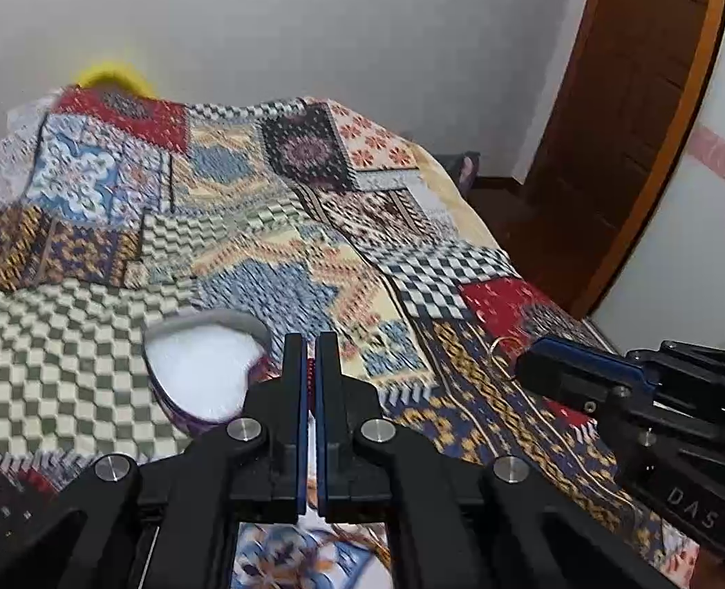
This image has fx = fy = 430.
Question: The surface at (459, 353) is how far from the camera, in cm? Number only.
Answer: 37.5

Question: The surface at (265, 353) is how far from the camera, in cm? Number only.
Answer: 31.0

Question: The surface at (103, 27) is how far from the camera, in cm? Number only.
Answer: 94.3

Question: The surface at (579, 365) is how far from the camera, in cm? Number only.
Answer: 15.2

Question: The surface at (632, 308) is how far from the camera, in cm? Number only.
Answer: 119.5

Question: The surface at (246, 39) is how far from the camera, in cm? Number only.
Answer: 120.6

